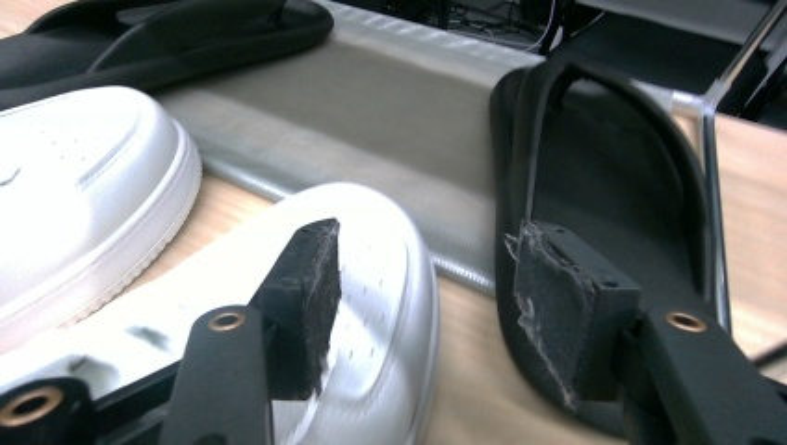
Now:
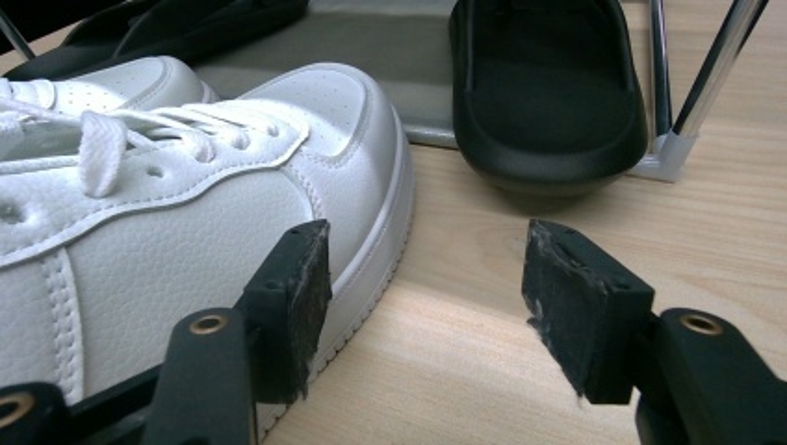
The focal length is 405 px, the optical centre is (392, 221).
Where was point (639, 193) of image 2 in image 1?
hidden
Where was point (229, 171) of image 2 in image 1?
out of view
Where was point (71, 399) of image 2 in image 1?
on the gripper
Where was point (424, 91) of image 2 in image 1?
[455, 197]
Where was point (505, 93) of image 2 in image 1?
hidden
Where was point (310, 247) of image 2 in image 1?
on the gripper
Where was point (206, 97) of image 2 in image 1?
[197, 160]
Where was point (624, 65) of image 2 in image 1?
[704, 262]
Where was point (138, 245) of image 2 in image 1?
out of view
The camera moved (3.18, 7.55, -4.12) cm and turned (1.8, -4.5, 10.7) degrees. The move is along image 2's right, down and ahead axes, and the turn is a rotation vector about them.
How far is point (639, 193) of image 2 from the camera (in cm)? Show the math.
In image 1: hidden, so can't triangulate
Depth ~ 19.9 cm
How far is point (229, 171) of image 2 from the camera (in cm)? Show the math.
In image 1: out of view, so can't triangulate
Depth ~ 11.8 cm
